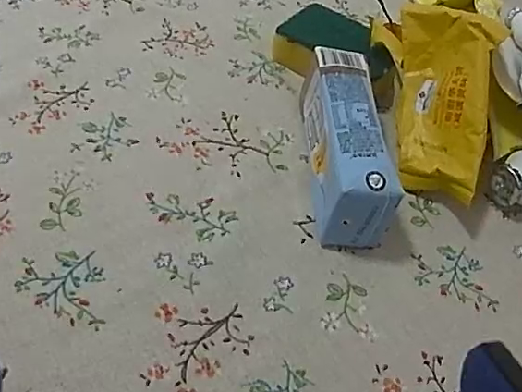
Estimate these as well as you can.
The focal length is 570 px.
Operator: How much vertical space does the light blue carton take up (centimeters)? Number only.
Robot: 5
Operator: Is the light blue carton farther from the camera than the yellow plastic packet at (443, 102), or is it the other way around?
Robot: yellow plastic packet
